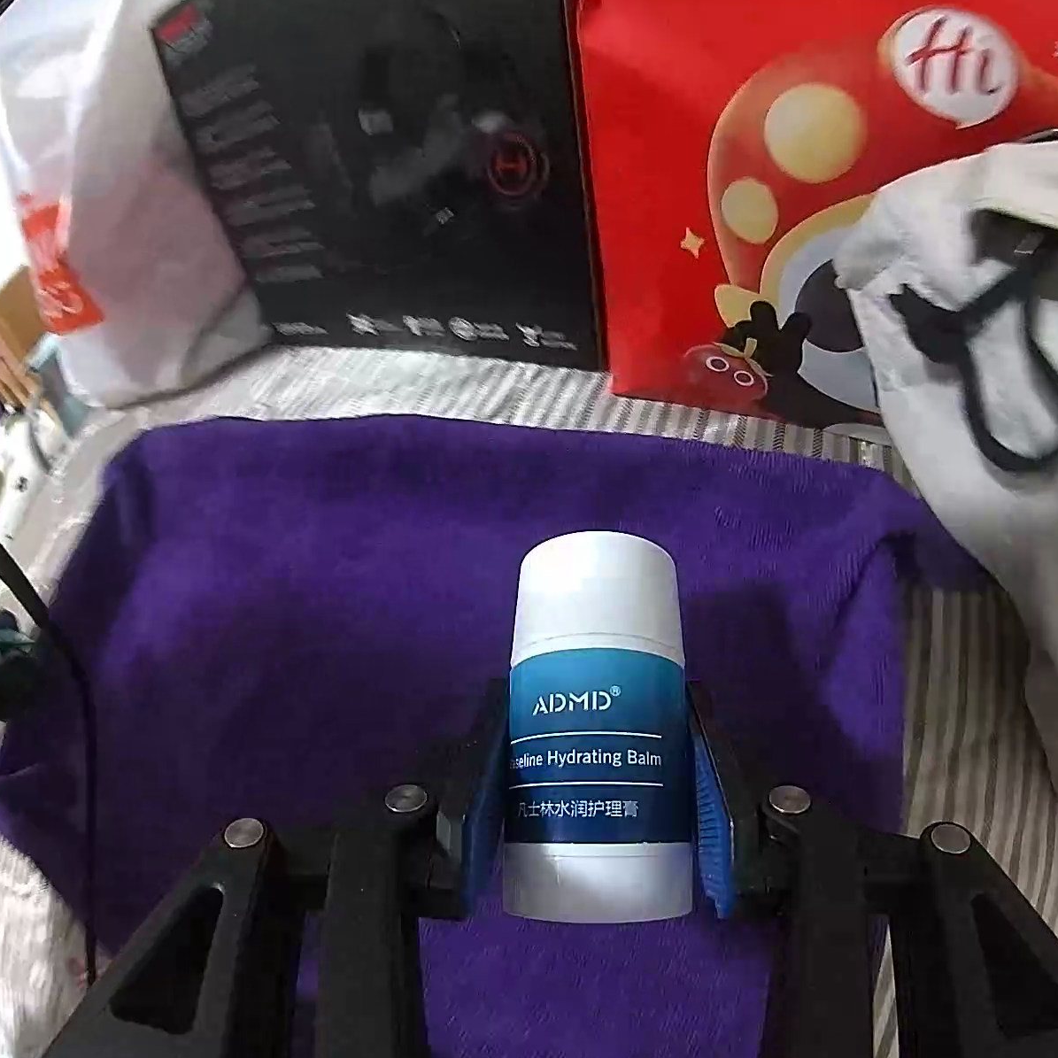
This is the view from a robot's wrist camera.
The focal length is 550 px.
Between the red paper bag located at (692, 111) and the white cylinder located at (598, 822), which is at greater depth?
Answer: The red paper bag, I'd say.
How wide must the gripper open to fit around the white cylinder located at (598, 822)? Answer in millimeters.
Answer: Roughly 32 millimeters.
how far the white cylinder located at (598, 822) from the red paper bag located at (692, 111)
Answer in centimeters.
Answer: About 17.2 centimeters, straight-line.
